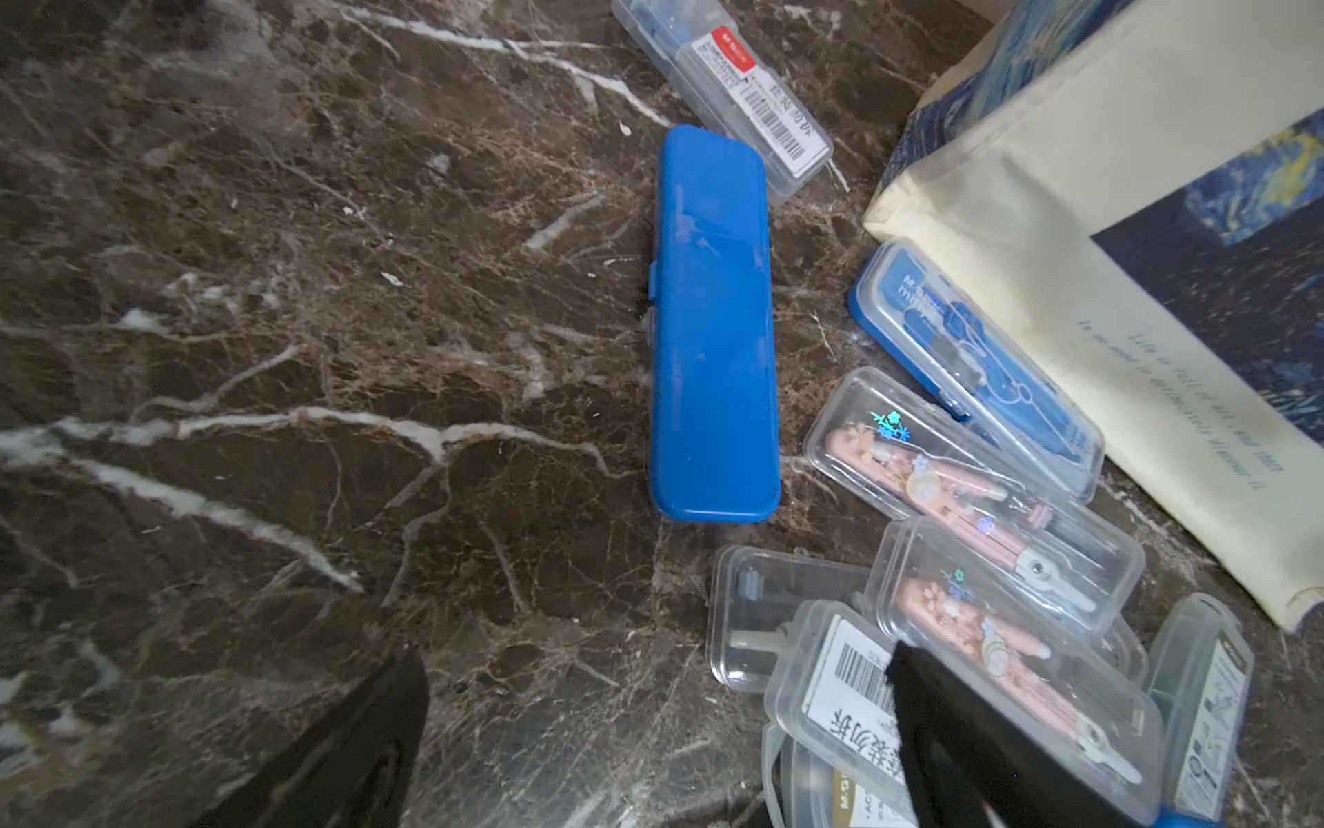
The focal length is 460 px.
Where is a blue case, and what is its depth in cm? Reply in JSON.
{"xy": [712, 323], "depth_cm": 18.6}
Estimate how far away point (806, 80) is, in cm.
26.2
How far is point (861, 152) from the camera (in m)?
0.26
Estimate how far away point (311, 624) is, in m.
0.14
